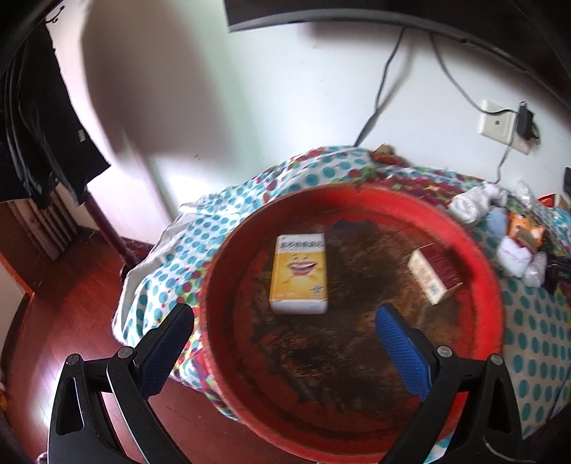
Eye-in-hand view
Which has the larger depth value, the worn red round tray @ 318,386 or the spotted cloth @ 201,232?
The spotted cloth.
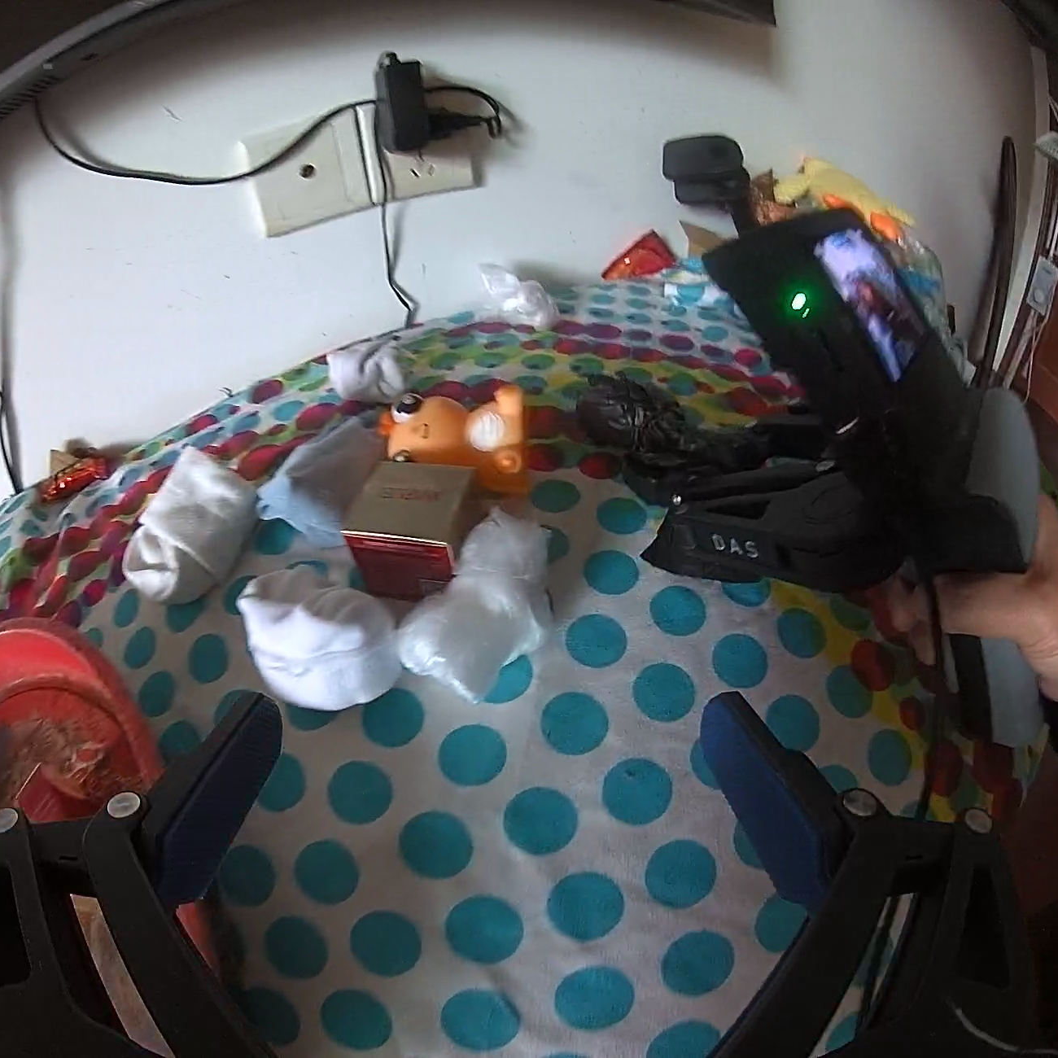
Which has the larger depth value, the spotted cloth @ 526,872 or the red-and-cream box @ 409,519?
The red-and-cream box.
